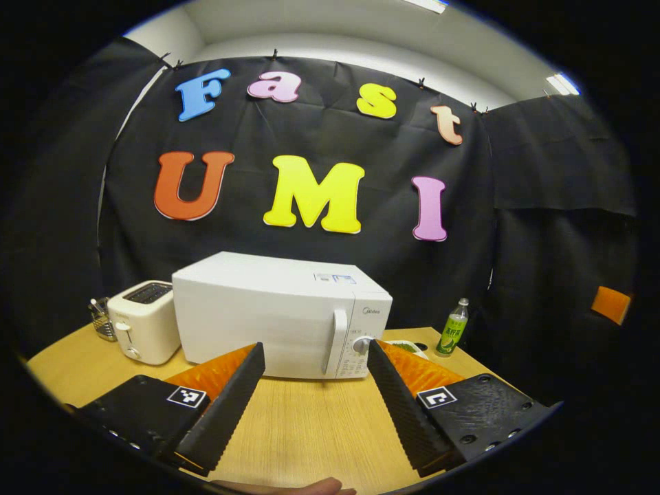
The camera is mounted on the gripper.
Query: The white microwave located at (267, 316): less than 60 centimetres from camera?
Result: yes
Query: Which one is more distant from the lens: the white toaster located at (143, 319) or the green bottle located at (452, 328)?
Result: The green bottle, it's more distant.
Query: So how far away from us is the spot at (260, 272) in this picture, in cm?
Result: 44.3 centimetres from the camera.
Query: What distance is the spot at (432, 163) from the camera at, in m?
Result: 0.820 metres.
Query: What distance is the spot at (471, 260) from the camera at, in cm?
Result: 86.2 centimetres.
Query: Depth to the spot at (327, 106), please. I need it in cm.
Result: Maybe 73.3 centimetres.
